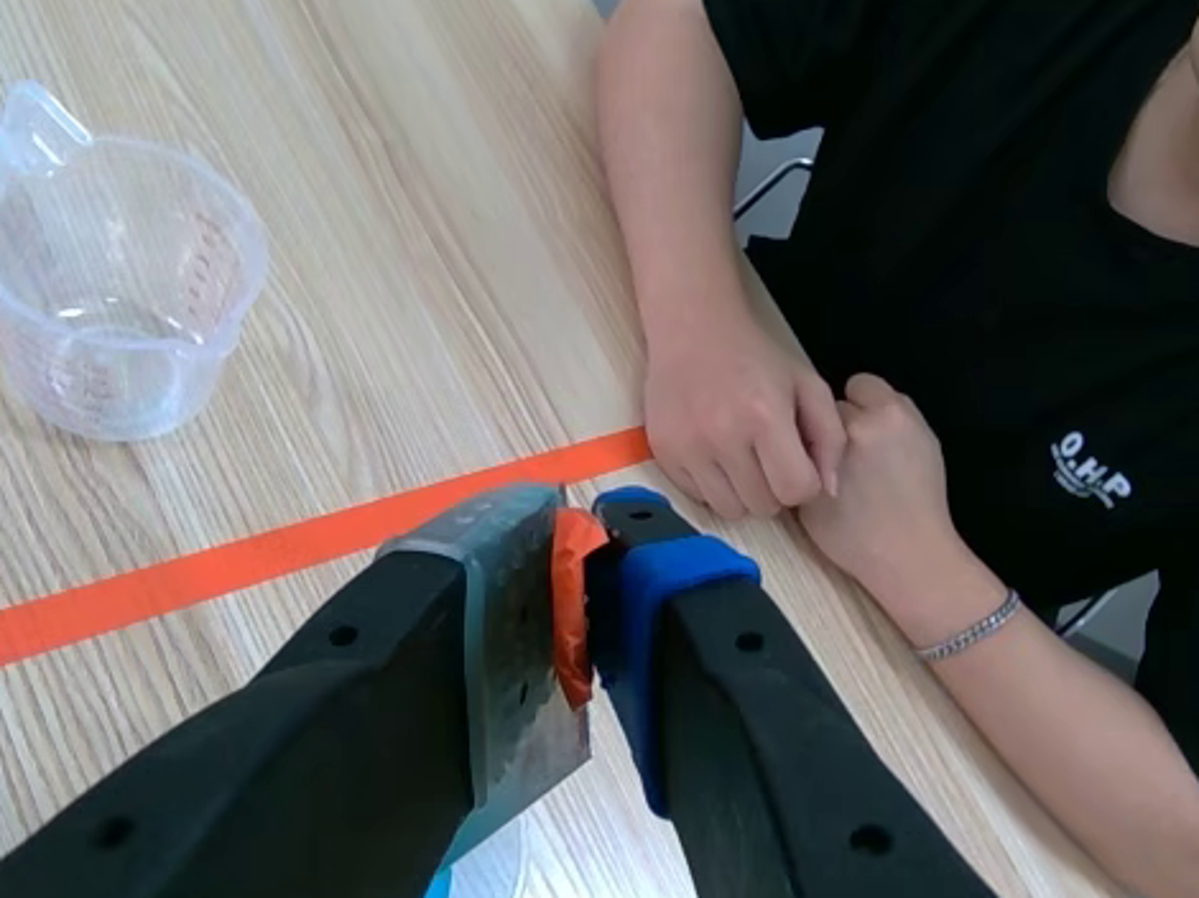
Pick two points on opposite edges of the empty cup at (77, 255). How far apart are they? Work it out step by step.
Physical span ≈ 10.1 cm
Opposite edges: (18, 392), (129, 139)
Apparent span = √((129 − 18)² + (392 − 139)²) = 276 px
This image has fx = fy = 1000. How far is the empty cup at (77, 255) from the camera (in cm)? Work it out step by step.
Depth = focal length × physical span / apparent span = 1000 × 10.1 / 276 = 36.6 cm
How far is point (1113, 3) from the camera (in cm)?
51.4
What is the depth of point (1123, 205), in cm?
52.4
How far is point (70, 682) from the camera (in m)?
0.351
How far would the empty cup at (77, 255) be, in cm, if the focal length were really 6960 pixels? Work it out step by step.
Depth = focal length × physical span / apparent span = 6960 × 10.1 / 276 = 254.7 cm
